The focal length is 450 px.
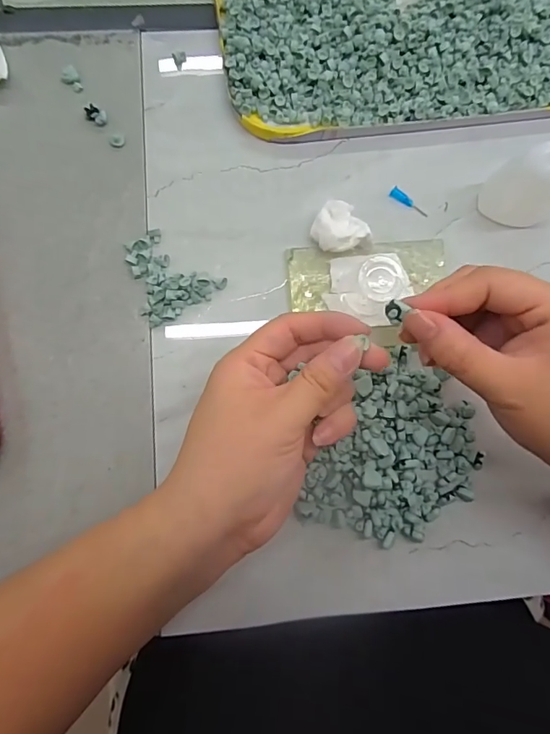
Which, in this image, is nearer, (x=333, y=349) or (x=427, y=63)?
(x=333, y=349)

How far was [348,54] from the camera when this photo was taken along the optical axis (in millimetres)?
290

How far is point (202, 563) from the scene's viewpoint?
20.4 centimetres

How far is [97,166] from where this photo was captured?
0.961 feet

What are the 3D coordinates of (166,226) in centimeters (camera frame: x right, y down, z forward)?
(-7.3, -9.6, 29.6)

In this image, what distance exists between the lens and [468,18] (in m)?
0.29

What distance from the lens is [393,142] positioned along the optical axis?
0.976 feet

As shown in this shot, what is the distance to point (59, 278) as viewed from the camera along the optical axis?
0.29 meters

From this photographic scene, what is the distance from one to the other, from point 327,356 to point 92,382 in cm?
16.0

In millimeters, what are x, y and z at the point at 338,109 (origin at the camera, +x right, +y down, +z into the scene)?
(44, -179, 293)

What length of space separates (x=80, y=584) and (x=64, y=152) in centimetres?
26.0

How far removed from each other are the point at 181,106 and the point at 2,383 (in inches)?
8.72

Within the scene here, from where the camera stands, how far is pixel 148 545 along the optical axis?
197 millimetres

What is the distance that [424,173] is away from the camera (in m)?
0.30

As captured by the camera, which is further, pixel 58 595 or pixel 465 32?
pixel 465 32

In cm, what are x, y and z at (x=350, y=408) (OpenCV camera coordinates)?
(3.9, 2.0, 23.4)

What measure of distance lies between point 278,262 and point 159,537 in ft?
0.59

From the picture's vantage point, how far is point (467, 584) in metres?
0.29

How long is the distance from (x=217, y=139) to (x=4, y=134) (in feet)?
0.47

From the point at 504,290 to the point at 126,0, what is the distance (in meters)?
0.33
